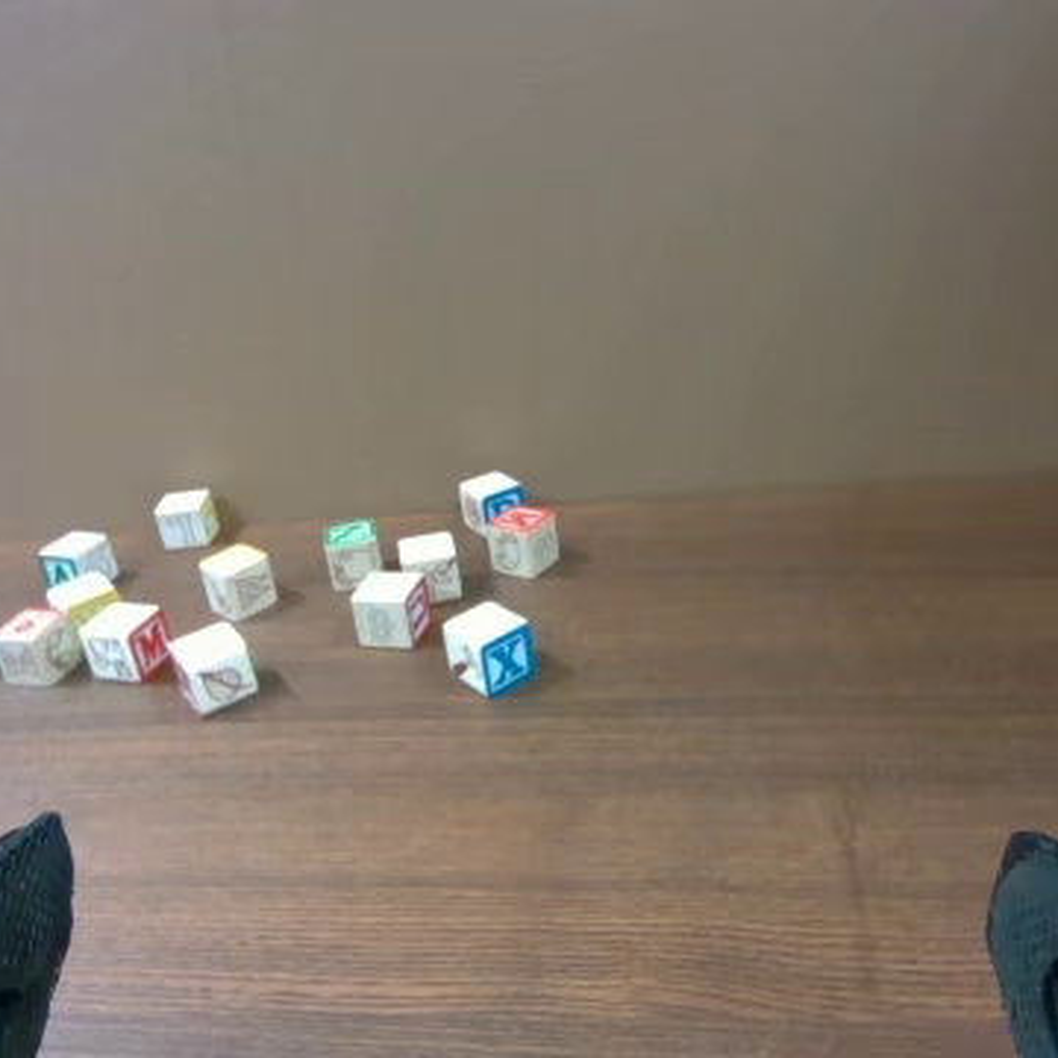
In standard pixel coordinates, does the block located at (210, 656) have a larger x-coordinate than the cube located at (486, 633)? no
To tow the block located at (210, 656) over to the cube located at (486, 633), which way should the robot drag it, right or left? right
